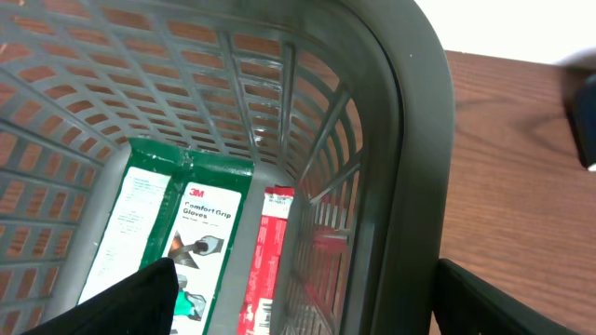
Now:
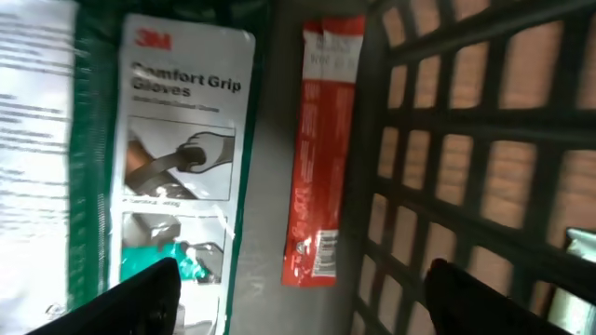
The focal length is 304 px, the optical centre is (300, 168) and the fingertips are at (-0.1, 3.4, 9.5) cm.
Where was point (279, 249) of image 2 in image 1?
[237, 308]
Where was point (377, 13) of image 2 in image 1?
[298, 187]
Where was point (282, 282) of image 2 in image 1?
[237, 331]
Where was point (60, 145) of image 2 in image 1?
[146, 234]
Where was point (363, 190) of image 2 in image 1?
[285, 276]
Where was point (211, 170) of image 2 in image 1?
[209, 255]
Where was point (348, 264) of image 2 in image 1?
[277, 325]
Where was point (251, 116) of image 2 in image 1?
[234, 230]
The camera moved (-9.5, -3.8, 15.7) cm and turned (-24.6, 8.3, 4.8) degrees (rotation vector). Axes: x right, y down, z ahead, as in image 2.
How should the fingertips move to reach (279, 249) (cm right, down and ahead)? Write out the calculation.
Same point in image 1: (237, 308)
Lens distortion: small
Corrected for the turn = (237, 308) rotated by (24.6, -8.3, -4.8) degrees = (204, 177)
Shift in x = 204 - 279 = -75 px
Pixels from centre = 204 - 300 = -96 px
Depth = (focal length × move right - pixels from centre × move ahead) / shift = (304 × (-9.5) - (-96) × 15.7) / (-75) = (-2888 - (-1507.2)) / (-75) = -1380.8 / (-75) = 18.4 cm
Right of the camera = (x - centre x) × depth / focal length = (279 - 300) × 18.4 / 304 = -1.3 cm
Down from the camera = (y - centre y) × depth / focal length = (249 - 168) × 18.4 / 304 = 4.9 cm
From the fingertips = (right, down, depth) - fingertips = (-1.3, 4.9, 18.4) - (-0.1, 3.4, 9.5) = (-1.2, 1.5, 8.9) cm
Between the fingers? no
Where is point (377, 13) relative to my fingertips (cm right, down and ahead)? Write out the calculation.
Same point in image 1: (298, 187)
Lens distortion: small
Corrected for the turn = (298, 187) rotated by (24.6, -8.3, -4.8) degrees = (247, 53)
Shift in x = 247 - 377 = -130 px
Pixels from centre = 247 - 300 = -53 px
Depth = (focal length × move right - pixels from centre × move ahead) / shift = (304 × (-9.5) - (-53) × 15.7) / (-130) = (-2888 - (-832.1)) / (-130) = -2055.9 / (-130) = 15.8 cm
Right of the camera = (x - centre x) × depth / focal length = (377 - 300) × 15.8 / 304 = 4.0 cm
Down from the camera = (y - centre y) × depth / focal length = (13 - 168) × 15.8 / 304 = -8.1 cm
From the fingertips = (right, down, depth) - fingertips = (4.0, -8.1, 15.8) - (-0.1, 3.4, 9.5) = (4.1, -11.5, 6.3) cm
Between the fingers? no
